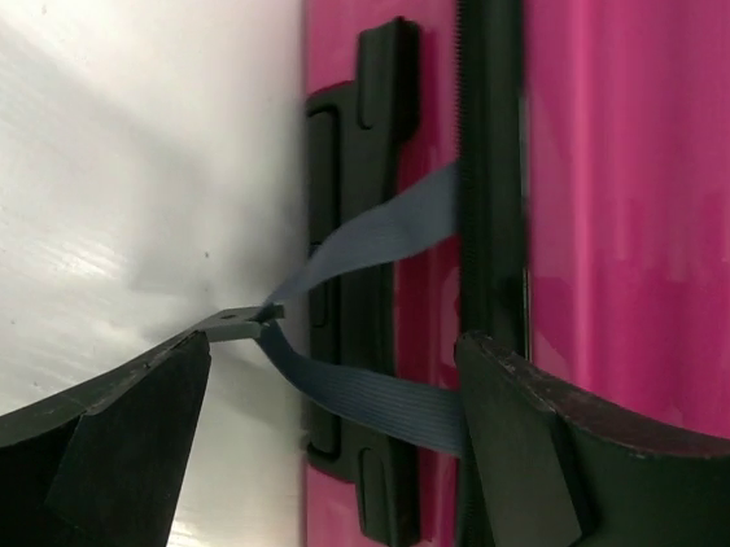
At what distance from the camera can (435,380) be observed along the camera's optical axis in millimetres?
193

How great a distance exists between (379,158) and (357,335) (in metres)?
0.074

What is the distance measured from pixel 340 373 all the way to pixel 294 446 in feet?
0.265

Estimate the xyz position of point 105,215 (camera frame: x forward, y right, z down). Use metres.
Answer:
(0.185, -0.097, -0.022)

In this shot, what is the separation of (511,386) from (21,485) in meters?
0.080

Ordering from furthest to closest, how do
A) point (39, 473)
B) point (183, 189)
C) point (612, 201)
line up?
1. point (183, 189)
2. point (612, 201)
3. point (39, 473)

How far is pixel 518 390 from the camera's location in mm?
94

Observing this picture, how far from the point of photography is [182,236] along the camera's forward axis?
0.686 feet

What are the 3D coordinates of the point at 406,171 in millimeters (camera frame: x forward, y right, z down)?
(197, 16, -39)

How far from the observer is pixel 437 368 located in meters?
0.192

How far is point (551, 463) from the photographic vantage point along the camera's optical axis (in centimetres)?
7.8

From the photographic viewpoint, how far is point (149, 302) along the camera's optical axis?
19.9cm

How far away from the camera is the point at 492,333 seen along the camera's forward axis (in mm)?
161

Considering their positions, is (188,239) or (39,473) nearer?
(39,473)

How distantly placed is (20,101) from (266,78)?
0.357ft

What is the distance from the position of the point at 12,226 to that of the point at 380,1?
16.0 cm

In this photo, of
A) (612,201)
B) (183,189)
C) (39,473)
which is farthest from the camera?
(183,189)

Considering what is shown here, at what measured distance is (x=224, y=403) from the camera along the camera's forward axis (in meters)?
0.227

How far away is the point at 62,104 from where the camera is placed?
174 mm

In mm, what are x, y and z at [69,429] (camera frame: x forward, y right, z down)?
(75, -45, 24)

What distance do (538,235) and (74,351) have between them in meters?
0.164

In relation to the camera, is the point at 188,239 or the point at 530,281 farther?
the point at 188,239

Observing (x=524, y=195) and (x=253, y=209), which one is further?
(x=253, y=209)
